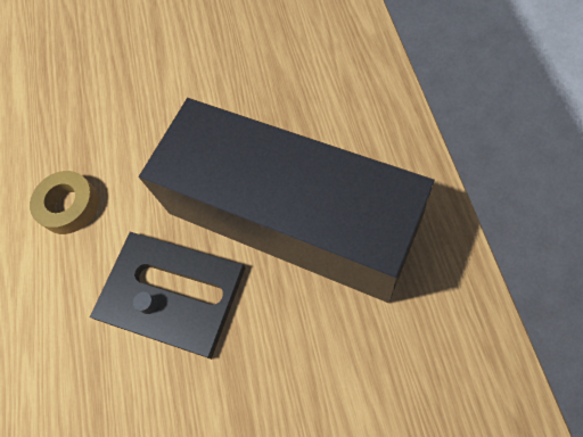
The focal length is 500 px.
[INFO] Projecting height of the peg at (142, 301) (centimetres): 1.5
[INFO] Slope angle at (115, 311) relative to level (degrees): 0
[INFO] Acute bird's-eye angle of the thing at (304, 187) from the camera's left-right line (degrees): 25
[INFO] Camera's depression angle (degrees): 66
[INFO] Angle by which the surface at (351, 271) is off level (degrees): 90
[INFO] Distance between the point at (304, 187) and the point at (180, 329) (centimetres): 16.6
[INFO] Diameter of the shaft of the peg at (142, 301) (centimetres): 1.6
